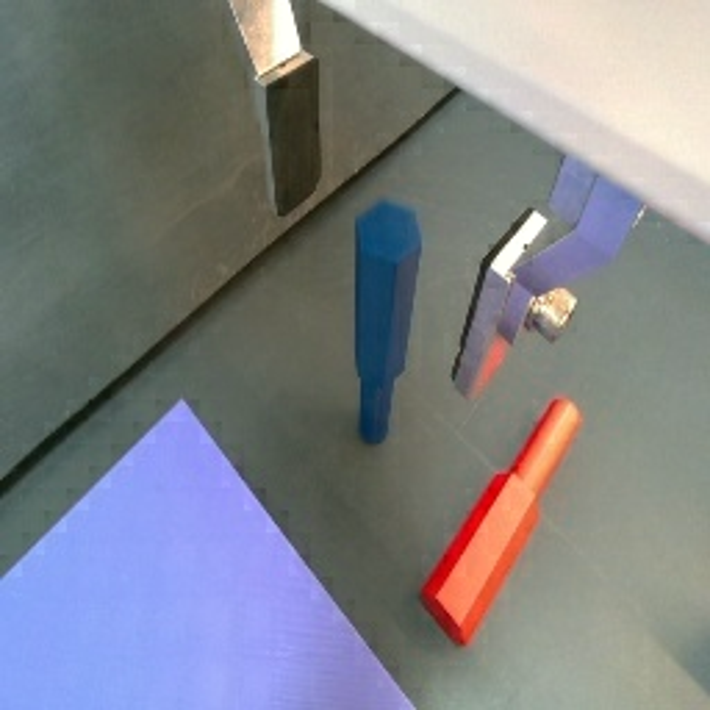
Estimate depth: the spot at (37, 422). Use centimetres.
20.9 cm
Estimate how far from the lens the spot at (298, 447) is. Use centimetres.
21.9 cm
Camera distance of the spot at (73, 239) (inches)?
8.4 in
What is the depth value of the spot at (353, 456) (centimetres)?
21.6 cm
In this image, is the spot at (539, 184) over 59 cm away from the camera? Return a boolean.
False
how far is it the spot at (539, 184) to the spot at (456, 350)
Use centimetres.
13.6 cm
